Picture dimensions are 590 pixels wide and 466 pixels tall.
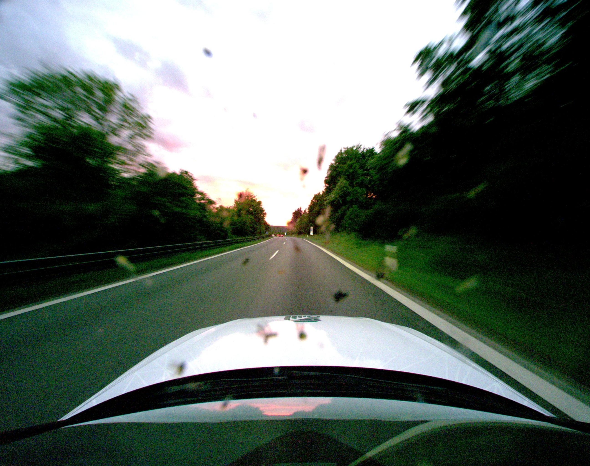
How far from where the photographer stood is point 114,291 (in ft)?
20.0

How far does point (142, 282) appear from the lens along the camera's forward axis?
7263 millimetres

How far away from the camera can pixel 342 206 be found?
3693cm

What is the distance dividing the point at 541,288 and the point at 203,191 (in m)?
32.1

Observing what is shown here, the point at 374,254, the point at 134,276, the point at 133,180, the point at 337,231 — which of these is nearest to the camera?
the point at 134,276

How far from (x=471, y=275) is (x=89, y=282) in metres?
10.5

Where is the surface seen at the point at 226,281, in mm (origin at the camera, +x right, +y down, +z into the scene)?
(-2334, 1579, 7076)

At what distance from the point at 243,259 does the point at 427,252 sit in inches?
378

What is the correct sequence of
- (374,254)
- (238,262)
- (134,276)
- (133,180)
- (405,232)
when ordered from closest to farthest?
(134,276)
(374,254)
(238,262)
(405,232)
(133,180)

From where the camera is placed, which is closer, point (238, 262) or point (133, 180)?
point (238, 262)

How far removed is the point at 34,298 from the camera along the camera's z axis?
5157mm

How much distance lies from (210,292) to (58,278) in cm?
448

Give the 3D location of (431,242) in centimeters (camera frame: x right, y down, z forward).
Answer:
(530, 41, 882)

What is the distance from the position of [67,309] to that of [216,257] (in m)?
9.68

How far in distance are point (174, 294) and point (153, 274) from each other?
12.4 feet

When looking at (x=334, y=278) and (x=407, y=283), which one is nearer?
(x=407, y=283)

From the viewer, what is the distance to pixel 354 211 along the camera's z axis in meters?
29.1

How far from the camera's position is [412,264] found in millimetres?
8379

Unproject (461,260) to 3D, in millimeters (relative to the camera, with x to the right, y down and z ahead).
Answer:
(4904, 848, 6659)

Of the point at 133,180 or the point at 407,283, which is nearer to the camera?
the point at 407,283

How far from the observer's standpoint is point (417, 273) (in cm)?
610

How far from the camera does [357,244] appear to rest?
18.8 meters

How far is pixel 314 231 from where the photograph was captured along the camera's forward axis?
2856 inches
